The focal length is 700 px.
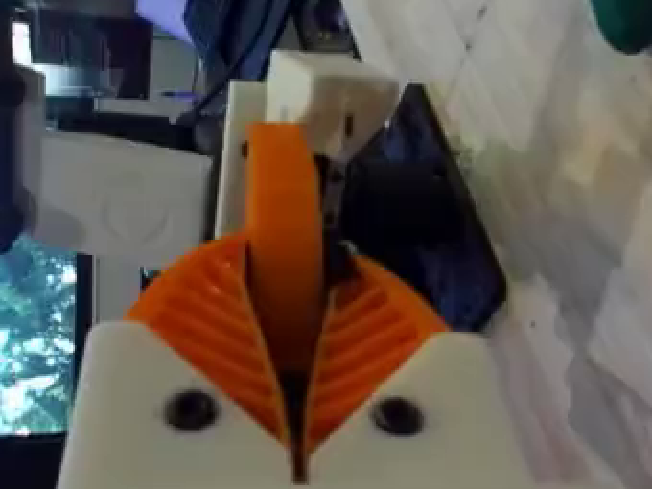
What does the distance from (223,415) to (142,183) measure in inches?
7.79

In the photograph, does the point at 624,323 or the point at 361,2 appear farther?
the point at 361,2

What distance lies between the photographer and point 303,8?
1.01 meters

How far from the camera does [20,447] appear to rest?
1.59m

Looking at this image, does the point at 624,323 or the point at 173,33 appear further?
the point at 173,33

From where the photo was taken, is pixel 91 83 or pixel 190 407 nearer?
pixel 190 407

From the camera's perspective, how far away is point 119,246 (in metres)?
0.33

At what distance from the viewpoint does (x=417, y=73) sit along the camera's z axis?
1.843ft

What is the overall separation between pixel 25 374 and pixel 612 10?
9.400 feet

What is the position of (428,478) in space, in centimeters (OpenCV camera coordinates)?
(1.8, 4.2, 12.9)

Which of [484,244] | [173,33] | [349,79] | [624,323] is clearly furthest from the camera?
[173,33]

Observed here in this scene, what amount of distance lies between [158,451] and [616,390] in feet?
0.94

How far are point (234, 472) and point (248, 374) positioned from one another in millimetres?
34

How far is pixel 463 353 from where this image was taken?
6.36 inches

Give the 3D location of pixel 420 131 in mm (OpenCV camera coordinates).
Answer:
(71, -86, 536)

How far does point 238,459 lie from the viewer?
0.13 meters

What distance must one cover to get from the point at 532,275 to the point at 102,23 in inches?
76.06

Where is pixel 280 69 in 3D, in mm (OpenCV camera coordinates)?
(-19, -72, 288)

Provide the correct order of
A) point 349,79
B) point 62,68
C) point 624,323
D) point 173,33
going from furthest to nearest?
point 62,68, point 173,33, point 624,323, point 349,79

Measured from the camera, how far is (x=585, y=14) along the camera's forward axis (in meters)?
0.37

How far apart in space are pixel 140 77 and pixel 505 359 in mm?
2028

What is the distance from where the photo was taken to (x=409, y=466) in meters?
0.13

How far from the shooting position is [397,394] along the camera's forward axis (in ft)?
0.50
